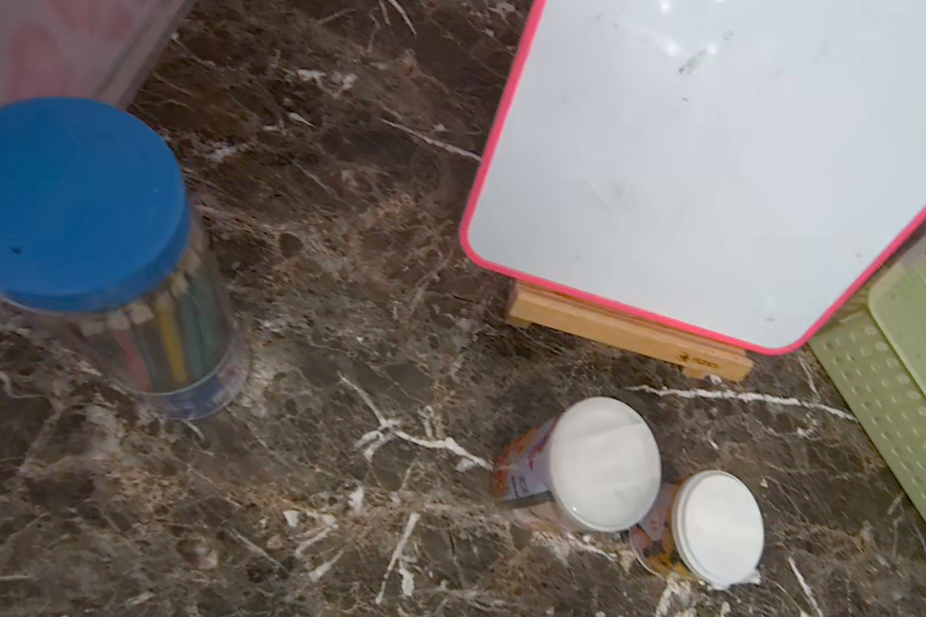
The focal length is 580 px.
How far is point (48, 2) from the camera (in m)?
0.37
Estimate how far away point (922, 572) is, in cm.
50.8
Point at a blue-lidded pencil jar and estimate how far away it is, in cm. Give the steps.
Pixel: (62, 213)
Edges: (48, 328), (175, 159)
Size in pixels = √((175 − 48)² + (328 − 159)²) = 211 px
True size ≈ 6.7 cm
Distance = focal length × true size / size in pixels = 580 × 6.7 / 211 = 18.4 cm
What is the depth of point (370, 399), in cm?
39.6
